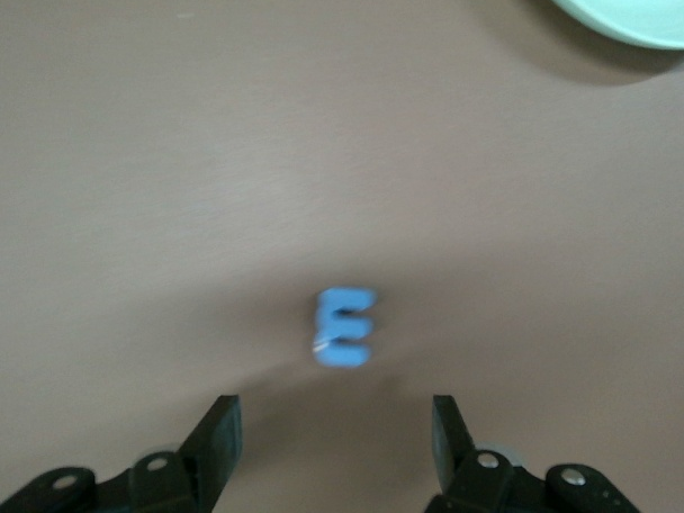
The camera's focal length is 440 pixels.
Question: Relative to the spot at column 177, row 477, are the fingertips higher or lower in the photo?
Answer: higher

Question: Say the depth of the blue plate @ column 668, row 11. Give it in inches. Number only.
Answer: 9.2

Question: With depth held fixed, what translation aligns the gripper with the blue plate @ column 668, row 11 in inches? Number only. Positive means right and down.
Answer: +6.9, -7.2

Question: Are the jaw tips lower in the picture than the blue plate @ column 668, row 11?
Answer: yes

